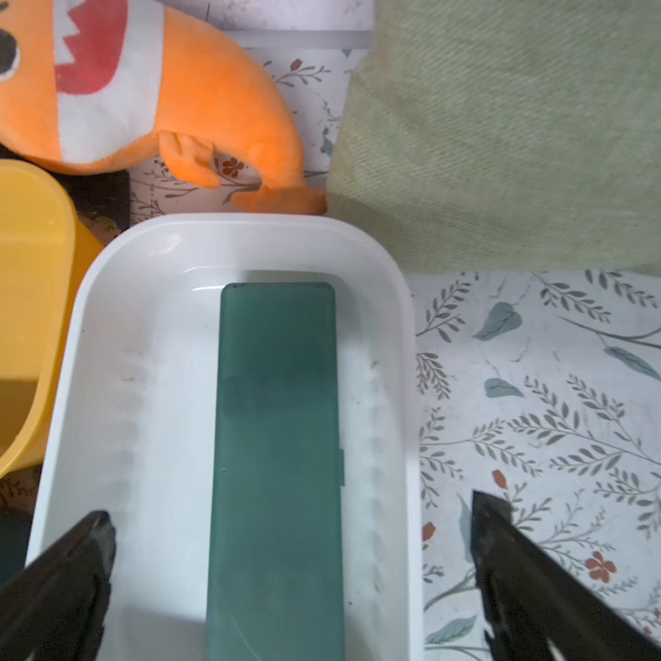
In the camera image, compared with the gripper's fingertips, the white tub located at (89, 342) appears higher.
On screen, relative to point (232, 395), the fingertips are lower.
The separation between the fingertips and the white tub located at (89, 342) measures 15 centimetres.
